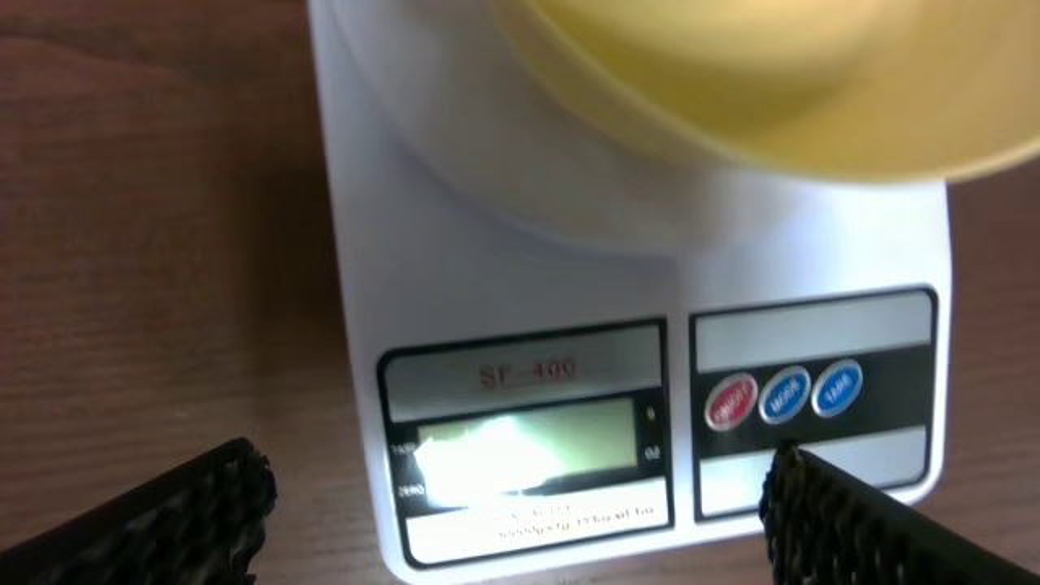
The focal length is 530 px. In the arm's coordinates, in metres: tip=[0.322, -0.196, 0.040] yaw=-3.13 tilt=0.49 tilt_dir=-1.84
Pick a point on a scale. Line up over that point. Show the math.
Scale: pixel (593, 358)
Spot straight below the gripper: (502, 438)
Offset right in the image ≈ 0.021 m
Offset up in the image ≈ 0.019 m
Image right, in the arm's axes = (cos(yaw), sin(yaw)) = (cos(-3.13), sin(-3.13)) = (-1.000, -0.012)
Image up, in the arm's axes = (-sin(yaw), cos(yaw)) = (0.012, -1.000)
Move = offset right × image right + offset up × image up = 0.021 × (-1.000, -0.012) + 0.019 × (0.012, -1.000) = (-0.021, -0.019) m
New position = tip + move = (0.322, -0.196) + (-0.021, -0.019) = (0.301, -0.215) m
Distance to move = √((-0.021)² + (-0.019)²) = 0.028 m
Lined up before the move (within 0.02 m)? 0.028 ≥ 0.02, so no
